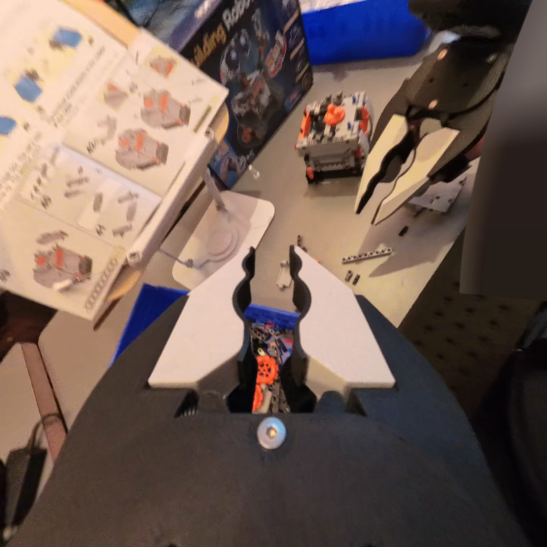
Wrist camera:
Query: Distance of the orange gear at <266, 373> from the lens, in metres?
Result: 0.333 m
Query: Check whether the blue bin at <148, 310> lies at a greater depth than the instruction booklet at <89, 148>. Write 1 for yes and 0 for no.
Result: 1
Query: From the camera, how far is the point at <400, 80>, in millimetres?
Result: 435 mm
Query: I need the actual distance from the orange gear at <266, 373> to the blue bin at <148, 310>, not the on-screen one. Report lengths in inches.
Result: 8.6 in
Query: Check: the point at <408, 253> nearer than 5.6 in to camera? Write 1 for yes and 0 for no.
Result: 0
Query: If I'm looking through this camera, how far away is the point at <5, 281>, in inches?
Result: 10.1 in
